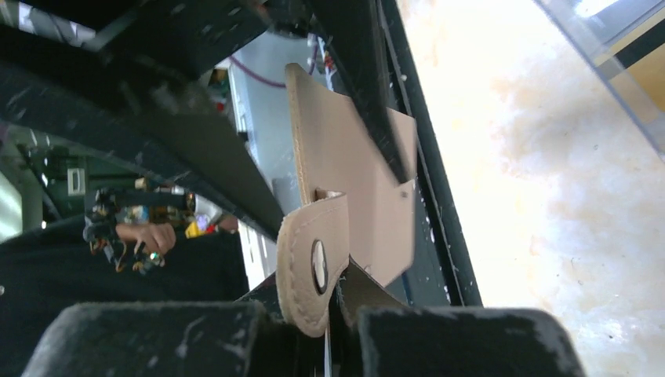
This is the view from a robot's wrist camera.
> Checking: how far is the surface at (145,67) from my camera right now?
That's 115 millimetres.
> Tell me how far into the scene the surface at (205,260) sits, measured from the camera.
Somewhere near 1031 millimetres.
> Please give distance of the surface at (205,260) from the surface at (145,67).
Approximately 1004 millimetres.
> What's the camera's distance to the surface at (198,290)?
It's roughly 991 millimetres from the lens.
